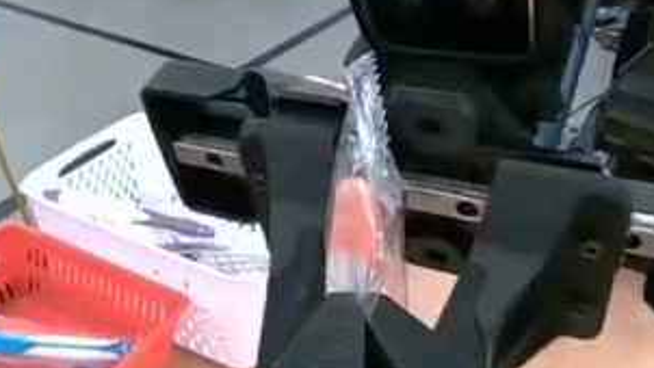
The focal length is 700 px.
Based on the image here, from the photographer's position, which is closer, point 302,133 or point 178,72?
point 302,133

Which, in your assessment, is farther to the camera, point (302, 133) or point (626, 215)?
point (302, 133)

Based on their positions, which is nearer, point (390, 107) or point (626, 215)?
point (626, 215)

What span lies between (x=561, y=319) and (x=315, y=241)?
0.067 m

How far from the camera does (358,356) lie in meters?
0.083

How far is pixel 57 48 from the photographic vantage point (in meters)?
3.022

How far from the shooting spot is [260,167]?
7.57 inches

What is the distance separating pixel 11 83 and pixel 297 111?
280.4cm

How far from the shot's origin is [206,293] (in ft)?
1.345

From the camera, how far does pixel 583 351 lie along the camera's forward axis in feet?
1.613

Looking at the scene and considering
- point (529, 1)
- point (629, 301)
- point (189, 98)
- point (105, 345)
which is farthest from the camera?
point (629, 301)

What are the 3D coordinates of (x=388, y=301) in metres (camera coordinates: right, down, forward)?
(0.009, 0.017, 0.103)

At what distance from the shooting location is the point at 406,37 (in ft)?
0.584

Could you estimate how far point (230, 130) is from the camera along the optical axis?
0.710 feet

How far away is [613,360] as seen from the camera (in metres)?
0.488

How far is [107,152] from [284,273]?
391 millimetres

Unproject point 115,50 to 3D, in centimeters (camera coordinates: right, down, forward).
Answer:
(-93.7, -58.8, 306.1)

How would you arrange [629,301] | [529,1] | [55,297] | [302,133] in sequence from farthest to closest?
[629,301] → [55,297] → [302,133] → [529,1]

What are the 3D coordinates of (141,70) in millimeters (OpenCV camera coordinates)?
(-780, -476, 2911)

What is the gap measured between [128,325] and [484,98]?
329mm

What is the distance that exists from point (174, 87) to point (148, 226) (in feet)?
0.928

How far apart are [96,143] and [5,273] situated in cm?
11.5

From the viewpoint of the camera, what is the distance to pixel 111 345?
1.344ft
